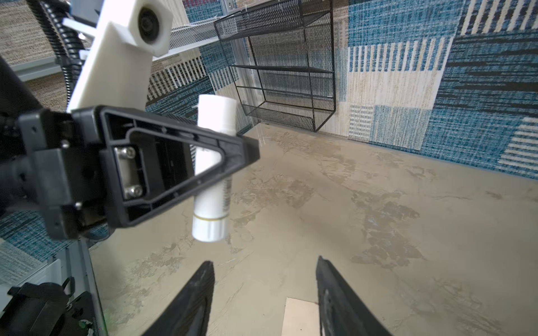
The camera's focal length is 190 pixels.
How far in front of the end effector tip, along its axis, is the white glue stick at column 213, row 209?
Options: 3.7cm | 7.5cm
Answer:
3.7cm
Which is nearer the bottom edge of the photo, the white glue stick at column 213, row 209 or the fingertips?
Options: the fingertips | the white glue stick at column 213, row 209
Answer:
the fingertips
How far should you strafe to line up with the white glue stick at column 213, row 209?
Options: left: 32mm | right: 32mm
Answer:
left: 32mm
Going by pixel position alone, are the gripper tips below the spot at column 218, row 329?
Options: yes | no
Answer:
no
